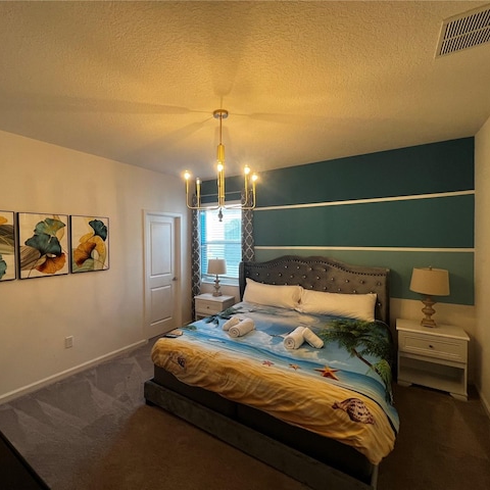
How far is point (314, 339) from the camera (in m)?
2.283
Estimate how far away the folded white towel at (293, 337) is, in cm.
224.2
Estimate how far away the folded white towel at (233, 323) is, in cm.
261.9
